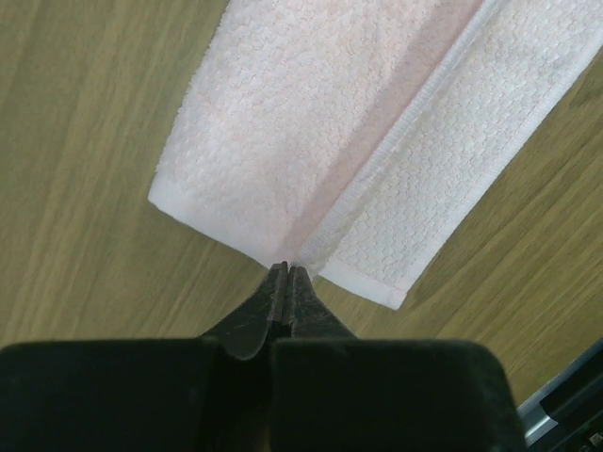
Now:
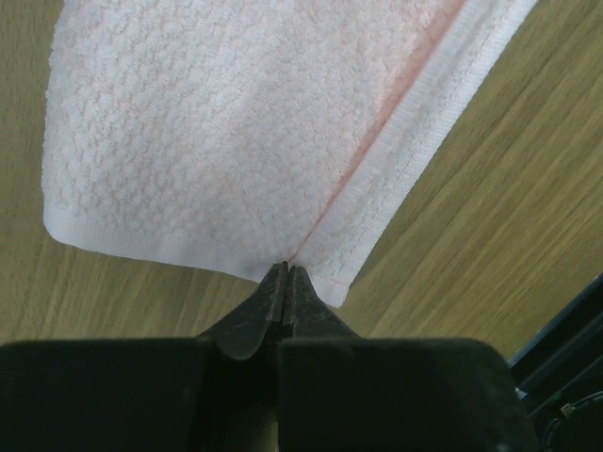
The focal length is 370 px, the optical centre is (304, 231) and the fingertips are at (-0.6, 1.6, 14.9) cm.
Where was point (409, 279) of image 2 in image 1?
[462, 305]
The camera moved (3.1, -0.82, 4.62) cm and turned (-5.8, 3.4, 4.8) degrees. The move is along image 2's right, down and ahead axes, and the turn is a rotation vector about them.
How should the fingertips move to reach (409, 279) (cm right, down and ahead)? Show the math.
In image 1: (462, 305)
Lens distortion: small
Without the rotation = (462, 305) rotated by (5.8, -3.4, -4.8) degrees = (439, 253)
Parallax in x = 439 - 409 = 30 px
Pixels from centre = 439 - 304 = 135 px
Depth = (focal length * move right - pixels from centre * move ahead) / parallax = (370 * 3.1 - 135 * 4.62) / 30 = (1147 - 623.7) / 30 = 523.3 / 30 = 17.4 cm
Right of the camera = (x - centre x) * depth / focal length = (409 - 304) * 17.4 / 370 = 4.9 cm
Down from the camera = (y - centre y) * depth / focal length = (279 - 231) * 17.4 / 370 = 2.3 cm
Offset = (right, down, depth) - fingertips = (4.9, 2.3, 17.4) - (-0.6, 1.6, 14.9) = (5.5, 0.7, 2.5) cm
Between the fingers? no
